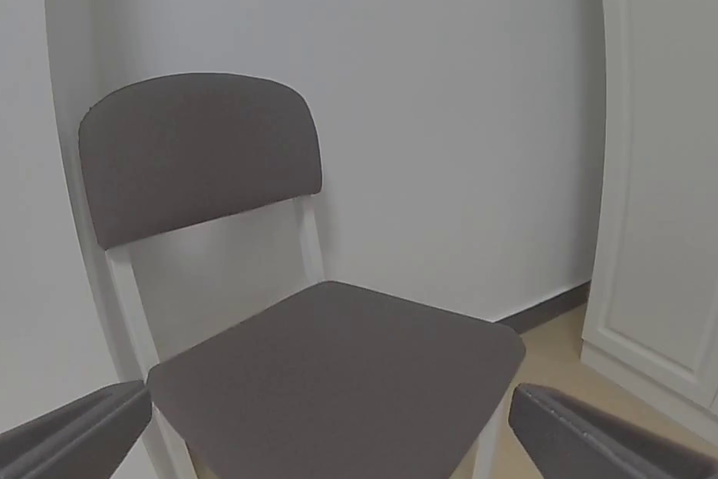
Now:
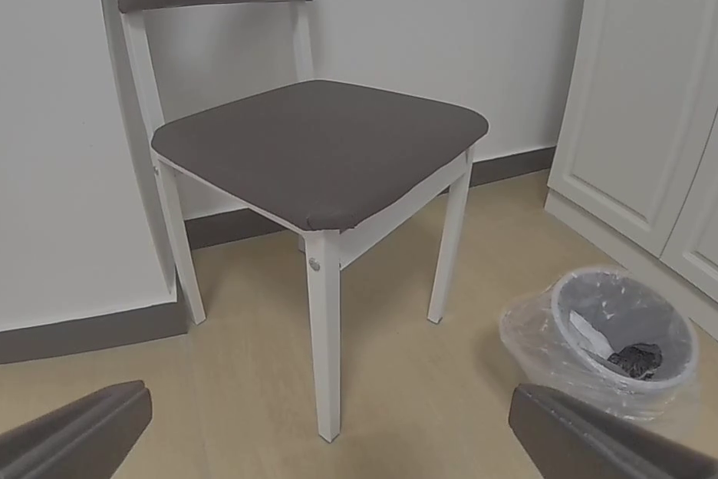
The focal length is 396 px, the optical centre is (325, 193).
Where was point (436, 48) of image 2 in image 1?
[451, 214]
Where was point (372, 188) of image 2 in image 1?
out of view
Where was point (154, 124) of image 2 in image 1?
[147, 362]
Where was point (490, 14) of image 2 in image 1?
[504, 167]
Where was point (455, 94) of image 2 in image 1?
[474, 256]
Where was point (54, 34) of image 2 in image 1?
[30, 271]
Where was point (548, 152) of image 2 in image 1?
[576, 296]
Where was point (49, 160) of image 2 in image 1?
[37, 395]
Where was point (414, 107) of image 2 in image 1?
[438, 330]
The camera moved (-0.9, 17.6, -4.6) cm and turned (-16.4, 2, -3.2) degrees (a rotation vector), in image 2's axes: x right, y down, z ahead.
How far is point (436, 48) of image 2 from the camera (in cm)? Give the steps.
Match in image 1: (451, 214)
Lens distortion: too large to triangulate
Estimated depth ≈ 99.4 cm
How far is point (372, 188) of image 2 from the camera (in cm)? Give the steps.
Match in image 1: out of view, so can't triangulate
Estimated depth ≈ 38.7 cm
